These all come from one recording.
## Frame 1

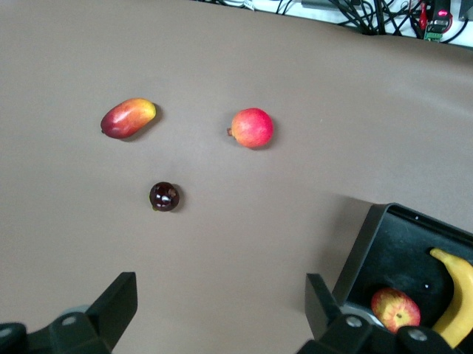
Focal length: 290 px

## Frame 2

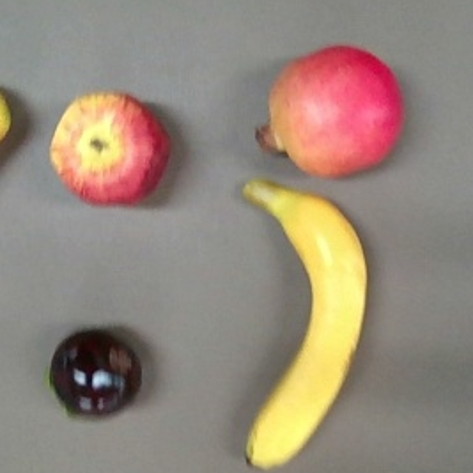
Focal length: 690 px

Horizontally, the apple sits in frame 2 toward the left.
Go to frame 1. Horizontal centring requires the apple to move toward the left.
